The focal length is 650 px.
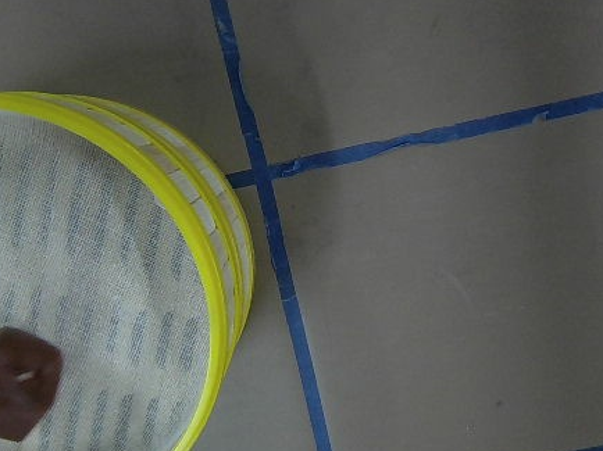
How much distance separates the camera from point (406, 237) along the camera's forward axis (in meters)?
0.41

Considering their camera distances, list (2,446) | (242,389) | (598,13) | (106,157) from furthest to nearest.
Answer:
(242,389)
(598,13)
(2,446)
(106,157)

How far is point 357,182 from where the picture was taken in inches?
16.11

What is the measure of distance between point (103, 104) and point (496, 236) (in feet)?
0.82

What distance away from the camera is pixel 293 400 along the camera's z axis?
43.8 cm

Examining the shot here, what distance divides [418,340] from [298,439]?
0.357 ft

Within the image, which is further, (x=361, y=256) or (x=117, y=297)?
(x=361, y=256)

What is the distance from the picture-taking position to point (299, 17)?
0.39m

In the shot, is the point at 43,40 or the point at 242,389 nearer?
the point at 43,40

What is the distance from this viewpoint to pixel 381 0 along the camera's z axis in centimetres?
38.9

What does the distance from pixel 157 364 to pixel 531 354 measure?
0.803 feet

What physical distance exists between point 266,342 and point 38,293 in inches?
5.95

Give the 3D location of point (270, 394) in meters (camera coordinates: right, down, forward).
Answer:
(-0.021, 0.116, 0.438)

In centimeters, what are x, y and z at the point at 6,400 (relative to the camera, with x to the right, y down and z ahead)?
(-15.9, 9.4, 35.0)

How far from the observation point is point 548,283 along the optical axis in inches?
16.38

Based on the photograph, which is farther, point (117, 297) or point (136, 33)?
point (136, 33)

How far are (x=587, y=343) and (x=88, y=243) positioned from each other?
0.32 metres

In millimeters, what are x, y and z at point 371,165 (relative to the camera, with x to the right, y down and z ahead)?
(44, -38, 407)

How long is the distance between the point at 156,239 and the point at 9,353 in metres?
0.10

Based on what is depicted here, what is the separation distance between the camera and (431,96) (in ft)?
1.30

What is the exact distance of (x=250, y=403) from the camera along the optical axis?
439mm

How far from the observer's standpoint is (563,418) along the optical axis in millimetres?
433

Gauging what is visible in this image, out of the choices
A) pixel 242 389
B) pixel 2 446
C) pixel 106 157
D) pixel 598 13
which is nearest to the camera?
pixel 106 157
